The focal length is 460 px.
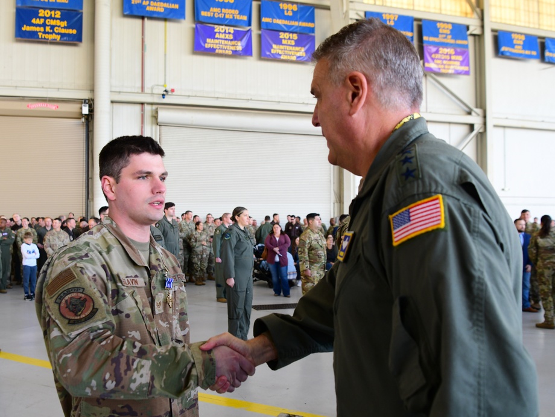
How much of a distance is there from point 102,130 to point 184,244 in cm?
410

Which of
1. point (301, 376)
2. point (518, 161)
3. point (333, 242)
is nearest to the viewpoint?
point (301, 376)

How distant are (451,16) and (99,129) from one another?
12028mm

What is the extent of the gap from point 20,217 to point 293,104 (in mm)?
9030

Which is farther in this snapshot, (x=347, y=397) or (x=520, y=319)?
(x=347, y=397)

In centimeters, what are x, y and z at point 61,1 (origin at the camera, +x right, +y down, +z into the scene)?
(-620, -593, 1338)

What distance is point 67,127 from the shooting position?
1400 cm

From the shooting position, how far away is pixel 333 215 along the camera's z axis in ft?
52.1

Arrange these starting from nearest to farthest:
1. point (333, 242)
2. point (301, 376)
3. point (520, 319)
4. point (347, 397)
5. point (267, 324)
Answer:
point (520, 319), point (347, 397), point (267, 324), point (301, 376), point (333, 242)

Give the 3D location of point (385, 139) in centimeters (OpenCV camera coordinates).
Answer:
(28, -18, 122)

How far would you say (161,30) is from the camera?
46.7 ft

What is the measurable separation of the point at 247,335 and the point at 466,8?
49.2 feet

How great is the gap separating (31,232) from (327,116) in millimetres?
11461

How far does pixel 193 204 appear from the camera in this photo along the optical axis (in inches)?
578

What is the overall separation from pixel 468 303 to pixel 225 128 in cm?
1448

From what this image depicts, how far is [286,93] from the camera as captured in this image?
15120mm

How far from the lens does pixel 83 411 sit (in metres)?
1.69

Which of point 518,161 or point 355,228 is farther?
point 518,161

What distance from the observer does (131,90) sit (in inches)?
551

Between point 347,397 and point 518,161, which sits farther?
point 518,161

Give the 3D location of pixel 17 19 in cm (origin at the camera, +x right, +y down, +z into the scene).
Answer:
(-742, -539, 1334)

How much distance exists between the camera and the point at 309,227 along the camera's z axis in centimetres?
843

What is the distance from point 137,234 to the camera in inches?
79.6
